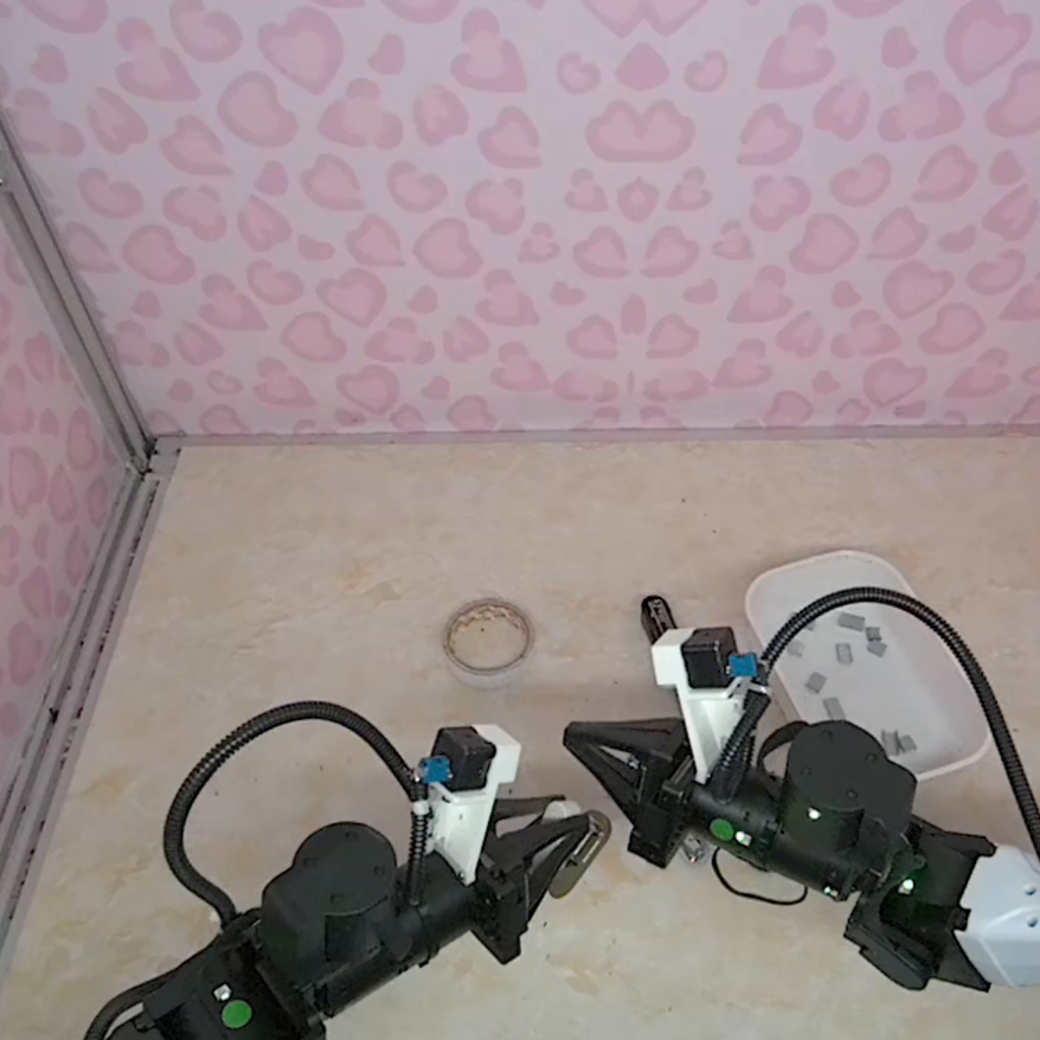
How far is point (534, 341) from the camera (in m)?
1.16
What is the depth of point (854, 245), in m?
1.07
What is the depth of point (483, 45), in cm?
92.4
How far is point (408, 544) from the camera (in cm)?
113.8
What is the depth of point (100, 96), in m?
0.95
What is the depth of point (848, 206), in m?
1.04
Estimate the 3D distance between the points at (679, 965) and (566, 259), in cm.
68.9
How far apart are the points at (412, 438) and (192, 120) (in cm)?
42.8
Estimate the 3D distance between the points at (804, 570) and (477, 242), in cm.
47.2
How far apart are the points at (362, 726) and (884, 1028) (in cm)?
51.2
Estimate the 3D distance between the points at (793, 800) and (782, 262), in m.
0.67
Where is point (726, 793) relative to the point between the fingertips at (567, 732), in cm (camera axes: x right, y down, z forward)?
9.7, 1.9, -9.1
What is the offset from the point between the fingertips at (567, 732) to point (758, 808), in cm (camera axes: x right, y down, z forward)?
11.9, 3.2, -7.6
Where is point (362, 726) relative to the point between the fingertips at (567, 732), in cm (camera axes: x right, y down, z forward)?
-11.7, -2.7, -12.3
